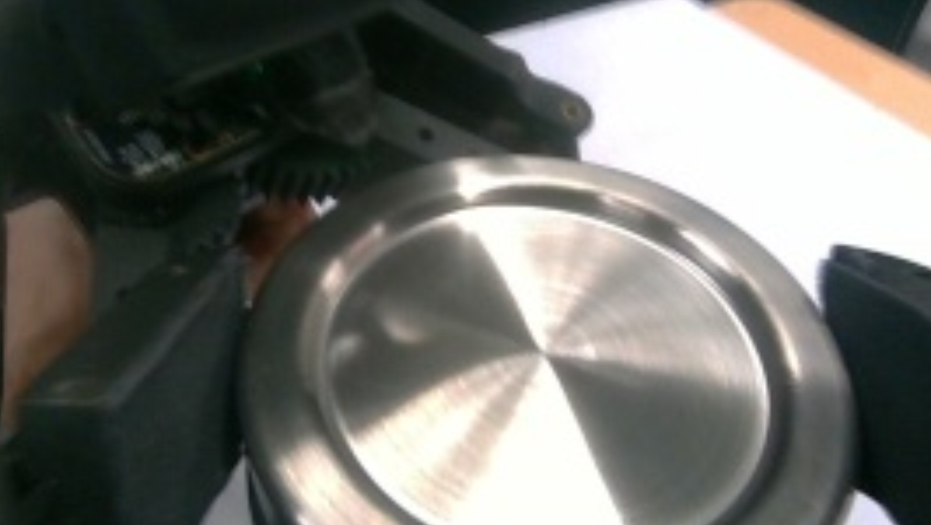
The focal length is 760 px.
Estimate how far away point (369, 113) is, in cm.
12.3
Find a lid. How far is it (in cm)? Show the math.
Pixel: (551, 404)
Edge pixels: (243, 411), (848, 411)
Span in the image = 848 - 243 = 605 px
Actual span ≈ 6.4 cm
Distance = focal length * actual span / span in the image = 760 * 6.4 / 605 = 8.0 cm
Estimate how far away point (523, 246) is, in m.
0.093
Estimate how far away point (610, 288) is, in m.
0.090
